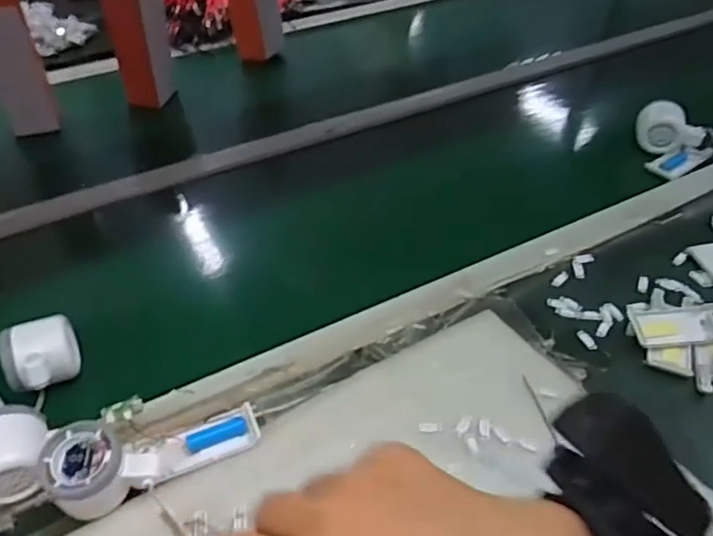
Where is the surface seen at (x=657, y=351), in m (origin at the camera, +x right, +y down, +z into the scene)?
(0.290, 0.080, 0.602)

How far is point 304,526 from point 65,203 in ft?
2.134

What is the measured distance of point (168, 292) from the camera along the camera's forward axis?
0.961m

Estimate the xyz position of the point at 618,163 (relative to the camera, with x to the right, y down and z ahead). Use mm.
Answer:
(360, -143, 858)

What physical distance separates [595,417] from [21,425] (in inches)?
17.02

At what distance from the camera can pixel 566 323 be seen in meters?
0.634

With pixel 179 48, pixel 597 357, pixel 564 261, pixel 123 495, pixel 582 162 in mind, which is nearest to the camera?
pixel 123 495

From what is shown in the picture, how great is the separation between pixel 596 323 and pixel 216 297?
0.576 meters

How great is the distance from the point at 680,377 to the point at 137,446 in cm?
49.5

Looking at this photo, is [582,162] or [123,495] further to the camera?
[582,162]

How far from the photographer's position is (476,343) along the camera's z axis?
590 mm

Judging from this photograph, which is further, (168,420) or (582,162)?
(582,162)

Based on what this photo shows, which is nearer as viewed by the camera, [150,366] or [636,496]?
[636,496]

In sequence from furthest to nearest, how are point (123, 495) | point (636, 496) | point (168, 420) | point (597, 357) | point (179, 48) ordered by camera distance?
point (179, 48) → point (597, 357) → point (168, 420) → point (123, 495) → point (636, 496)

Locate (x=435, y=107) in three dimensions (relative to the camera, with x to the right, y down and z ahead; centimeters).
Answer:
(12.0, -24.5, 95.1)

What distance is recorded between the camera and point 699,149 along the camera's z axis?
32.81 inches

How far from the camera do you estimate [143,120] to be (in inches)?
36.30

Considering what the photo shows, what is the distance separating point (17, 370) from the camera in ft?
1.683

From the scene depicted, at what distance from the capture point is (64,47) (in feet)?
3.383

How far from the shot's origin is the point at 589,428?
0.768ft

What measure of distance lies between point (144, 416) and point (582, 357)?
16.13 inches

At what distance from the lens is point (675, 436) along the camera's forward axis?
1.825ft

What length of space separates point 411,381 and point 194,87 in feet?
2.201
